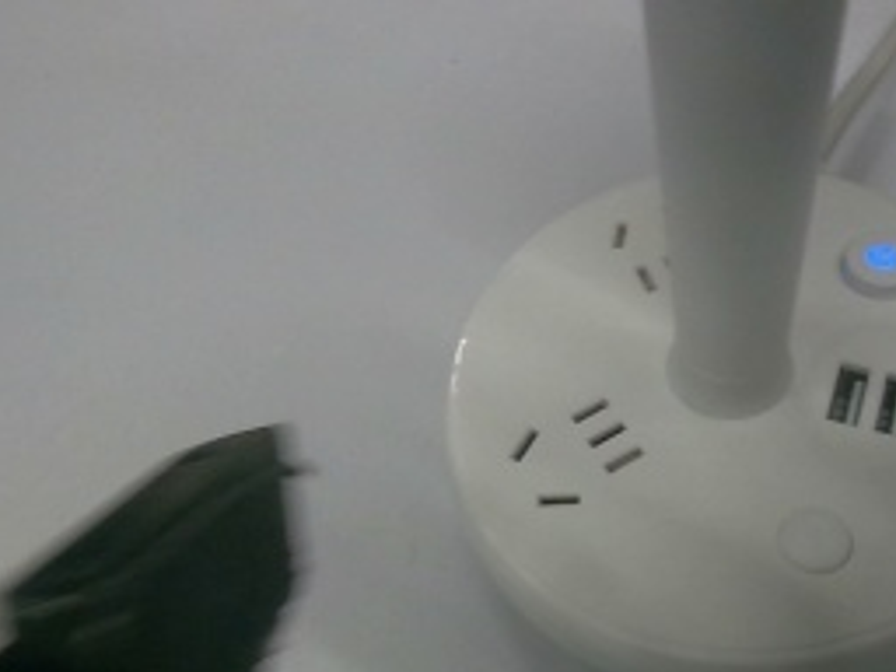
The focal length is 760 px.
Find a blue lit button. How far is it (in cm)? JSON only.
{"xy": [883, 264], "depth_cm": 15.5}
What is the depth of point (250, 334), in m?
0.21
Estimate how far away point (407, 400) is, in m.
0.19
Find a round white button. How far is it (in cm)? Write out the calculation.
Pixel: (820, 537)
Edges: (778, 540), (852, 540)
Span in the image = 852 - 778 = 74 px
True span: about 1.2 cm
Distance = focal length * true span / span in the image = 760 * 1.2 / 74 = 12.3 cm
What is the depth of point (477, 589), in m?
0.17
